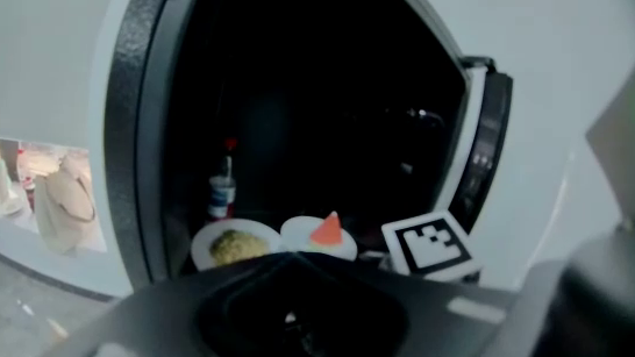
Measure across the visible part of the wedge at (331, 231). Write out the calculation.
Actual size ~ 5.7 cm
Endpoints: (318, 245), (340, 222)
Size in the image = sqrt((340 - 318)**2 + (245 - 222)**2) = 32 px
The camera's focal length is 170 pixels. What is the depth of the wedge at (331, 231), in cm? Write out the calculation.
Depth = focal length * actual size / size in the image = 170 * 5.7 / 32 = 30.3 cm
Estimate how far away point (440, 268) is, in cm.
8.8
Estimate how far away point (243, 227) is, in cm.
30.3
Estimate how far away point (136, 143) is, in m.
0.068
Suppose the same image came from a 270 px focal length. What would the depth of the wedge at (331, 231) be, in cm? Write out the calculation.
Depth = focal length * actual size / size in the image = 270 * 5.7 / 32 = 48.1 cm
